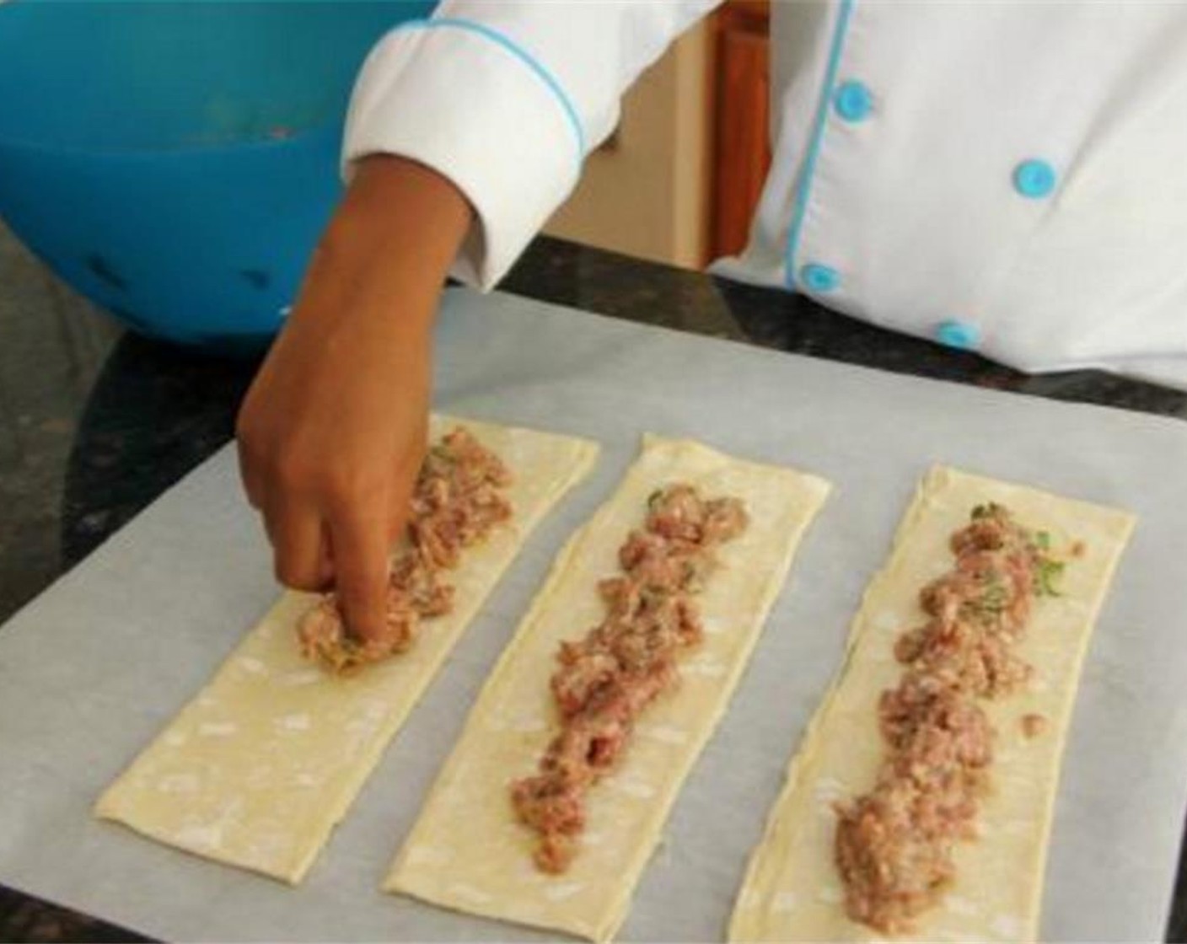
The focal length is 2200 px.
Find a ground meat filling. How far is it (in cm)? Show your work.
Position in the image: (942, 722)
Endpoints: (870, 925), (1012, 519)
Span in pixels = √((1012 − 870)² + (925 − 519)²) = 430 px
Physical span ≈ 15.8 cm
Distance from the camera = focal length × physical span / span in pixels = 2200 × 15.8 / 430 = 80.8 cm
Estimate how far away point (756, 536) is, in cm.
91.0
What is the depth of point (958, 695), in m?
0.817
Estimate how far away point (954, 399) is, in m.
0.962
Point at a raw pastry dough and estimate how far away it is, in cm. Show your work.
Position in the image: (308, 716)
Endpoints: (170, 844), (587, 442)
Span in pixels = √((587 − 170)² + (844 − 442)²) = 579 px
Physical span ≈ 21.6 cm
Distance from the camera = focal length × physical span / span in pixels = 2200 × 21.6 / 579 = 82.1 cm
